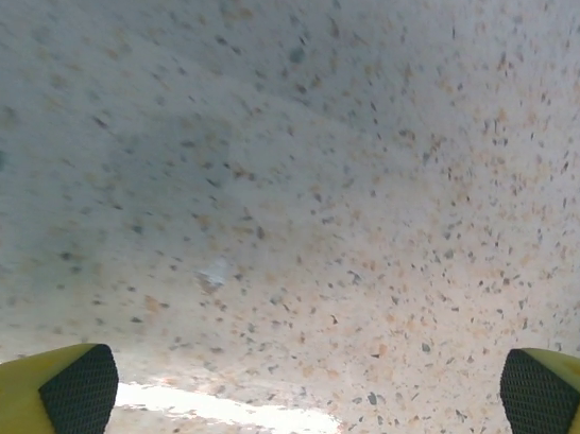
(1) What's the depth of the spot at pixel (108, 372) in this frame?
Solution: Roughly 9.3 cm.
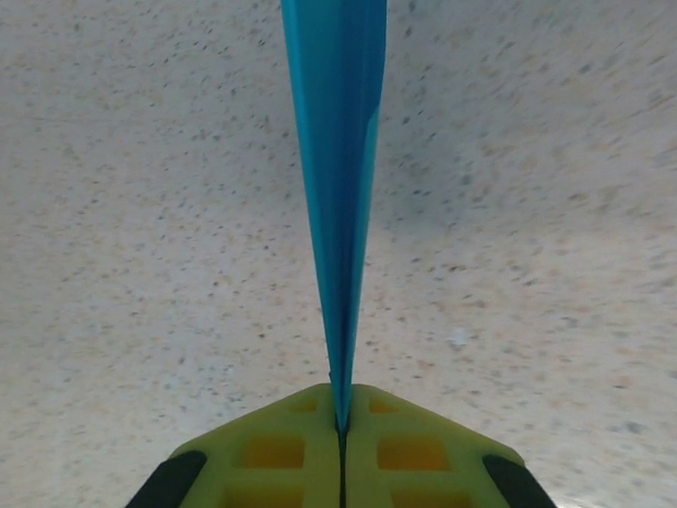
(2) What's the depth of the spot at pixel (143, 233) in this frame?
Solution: Roughly 24.7 cm.
